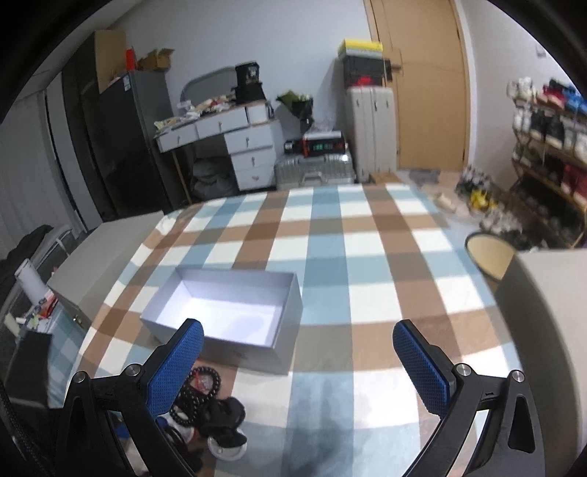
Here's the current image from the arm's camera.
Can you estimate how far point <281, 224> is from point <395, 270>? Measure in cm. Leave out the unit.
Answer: 25.1
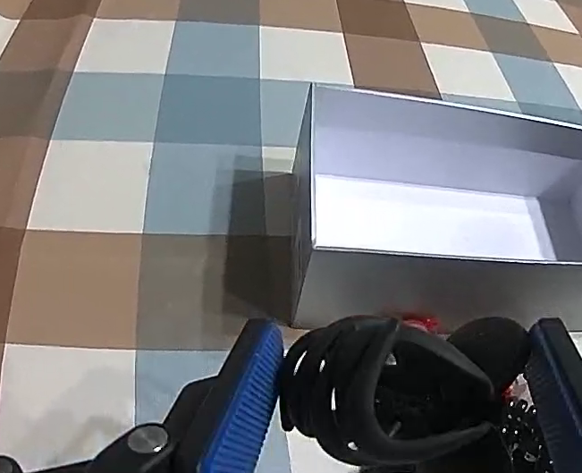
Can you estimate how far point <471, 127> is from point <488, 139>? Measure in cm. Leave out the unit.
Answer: 1.4
